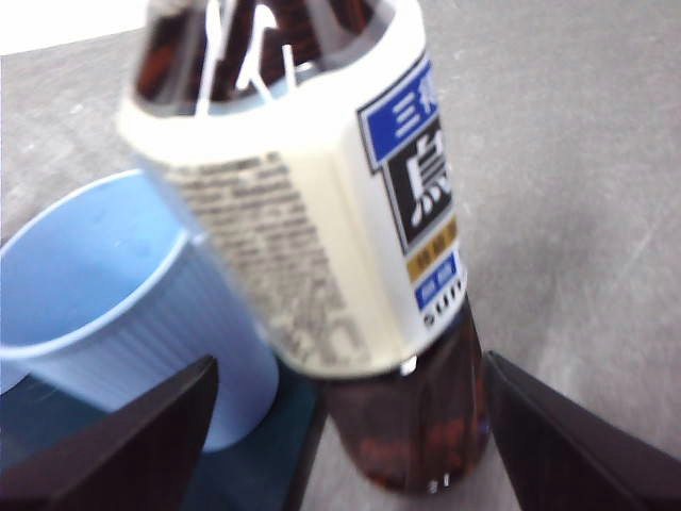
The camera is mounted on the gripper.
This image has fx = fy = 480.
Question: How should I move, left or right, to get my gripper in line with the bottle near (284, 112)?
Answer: left

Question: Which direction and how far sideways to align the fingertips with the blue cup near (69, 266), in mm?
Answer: 116 mm to the left

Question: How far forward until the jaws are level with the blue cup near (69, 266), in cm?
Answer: 7.9 cm

